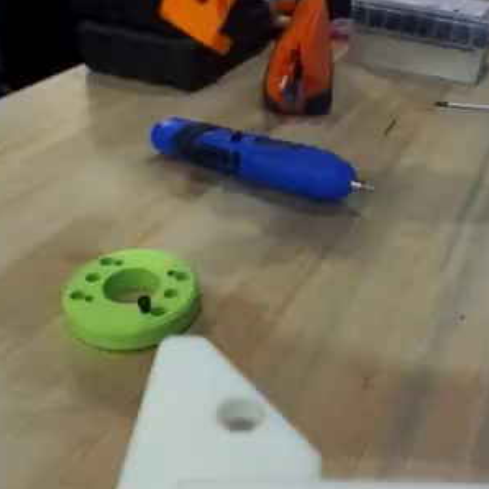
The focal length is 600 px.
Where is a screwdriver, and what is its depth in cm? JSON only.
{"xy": [294, 168], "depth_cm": 52.2}
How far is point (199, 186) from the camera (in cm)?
55.6
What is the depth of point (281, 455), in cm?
12.3
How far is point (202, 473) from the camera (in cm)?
11.7
